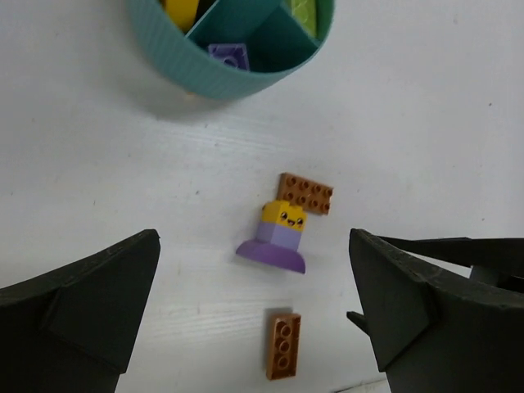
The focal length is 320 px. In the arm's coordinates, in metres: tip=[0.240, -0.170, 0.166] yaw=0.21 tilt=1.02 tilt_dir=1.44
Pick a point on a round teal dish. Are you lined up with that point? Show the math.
Round teal dish: pixel (277, 41)
Spot straight below the gripper: (176, 227)
Offset right in the picture: about 0.064 m
Offset up in the picture: about 0.151 m
Picture right, in the arm's axes = (cos(yaw), sin(yaw)) = (cos(0.21), sin(0.21)) = (0.978, 0.208)
Picture up, in the arm's axes = (-sin(yaw), cos(yaw)) = (-0.208, 0.978)
Move = offset right * picture right + offset up * picture up = 0.064 * (0.978, 0.208) + 0.151 * (-0.208, 0.978) = (0.031, 0.161) m
Target = tip + move = (0.240, -0.170) + (0.031, 0.161) = (0.271, -0.009) m
Length of the move = sqrt(0.031^2 + 0.161^2) = 0.164 m
Lined up (within 0.02 m)? 0.164 >= 0.02, so no
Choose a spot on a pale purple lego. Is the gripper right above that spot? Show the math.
Pale purple lego: pixel (270, 232)
Spot straight below the gripper: (176, 227)
Offset right in the picture: about 0.082 m
Offset up in the picture: about -0.007 m
Picture right, in the arm's axes = (cos(yaw), sin(yaw)) = (cos(0.21), sin(0.21)) = (0.978, 0.208)
Picture up, in the arm's axes = (-sin(yaw), cos(yaw)) = (-0.208, 0.978)
Move = offset right * picture right + offset up * picture up = 0.082 * (0.978, 0.208) + (-0.007) * (-0.208, 0.978) = (0.082, 0.010) m
Target = tip + move = (0.240, -0.170) + (0.082, 0.010) = (0.322, -0.160) m
Length of the move = sqrt(0.082^2 + 0.010^2) = 0.083 m
Lined up (within 0.02 m)? 0.083 >= 0.02, so no
